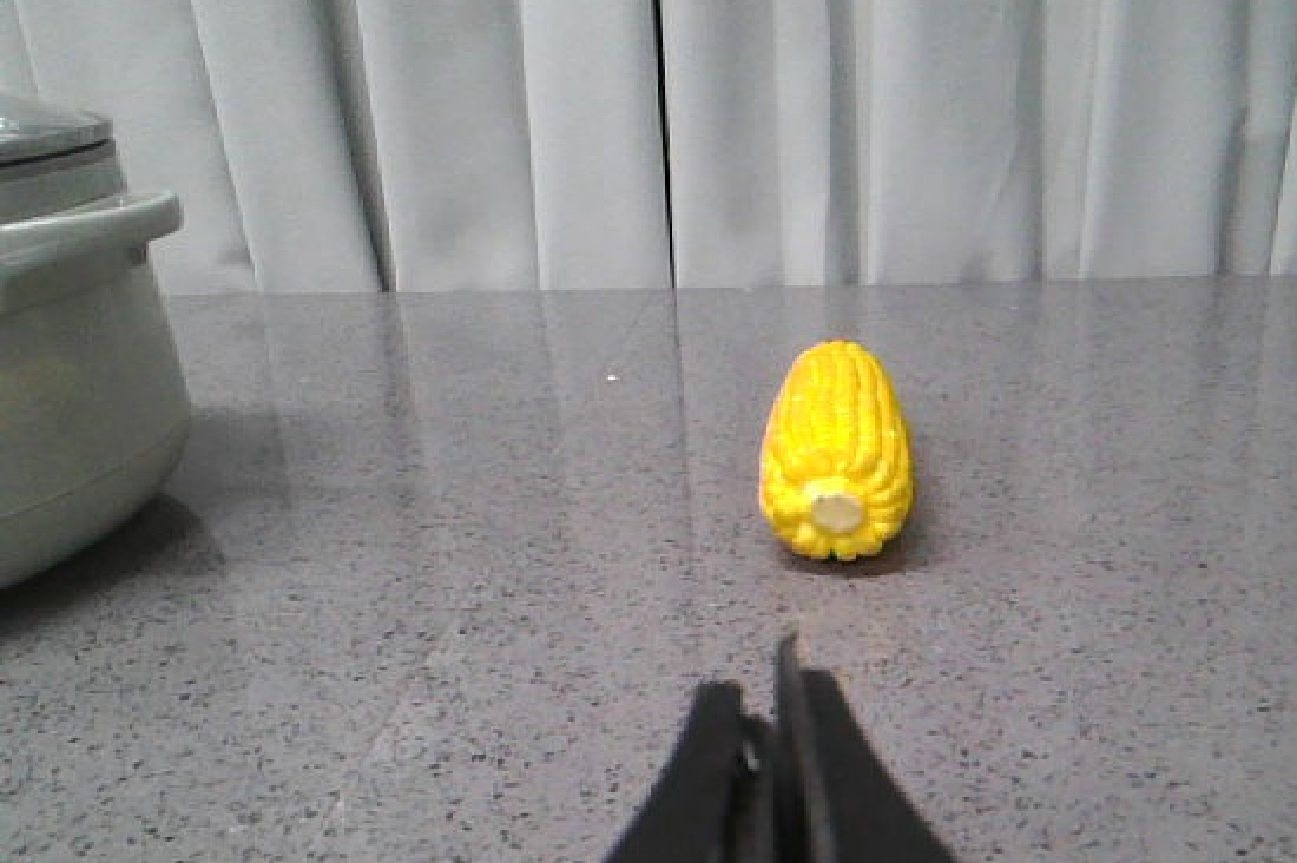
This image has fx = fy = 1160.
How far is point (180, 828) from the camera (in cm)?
27.2
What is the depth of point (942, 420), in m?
0.514
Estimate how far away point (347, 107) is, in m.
0.755
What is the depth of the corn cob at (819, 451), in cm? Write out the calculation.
True span ~ 5.1 cm
Edge pixels: (760, 451), (911, 451)
Span in pixels = 911 - 760 = 151 px
Distance from the camera = focal length * true span / span in pixels = 1160 * 5.1 / 151 = 39.2 cm
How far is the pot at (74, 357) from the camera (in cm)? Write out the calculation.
True span ~ 14.1 cm
Edge pixels: (95, 116), (95, 538)
Span in pixels = 538 - 116 = 422 px
Distance from the camera = focal length * true span / span in pixels = 1160 * 14.1 / 422 = 38.8 cm
